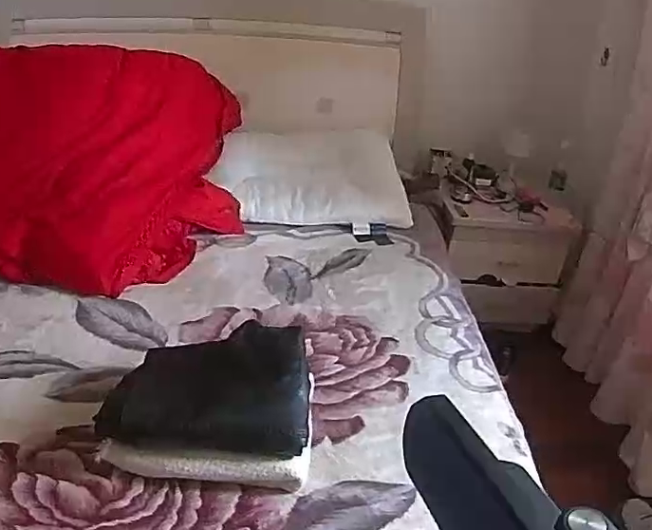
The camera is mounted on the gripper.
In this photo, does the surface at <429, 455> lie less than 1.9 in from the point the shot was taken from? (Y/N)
N
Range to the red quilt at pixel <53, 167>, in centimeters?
about 96.6 cm
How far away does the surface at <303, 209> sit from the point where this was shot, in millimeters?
about 1238 mm
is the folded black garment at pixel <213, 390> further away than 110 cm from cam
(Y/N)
N
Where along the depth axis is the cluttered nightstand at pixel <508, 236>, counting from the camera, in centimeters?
about 142.7 cm
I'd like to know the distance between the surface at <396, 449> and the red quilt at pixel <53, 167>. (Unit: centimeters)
about 75.8 cm
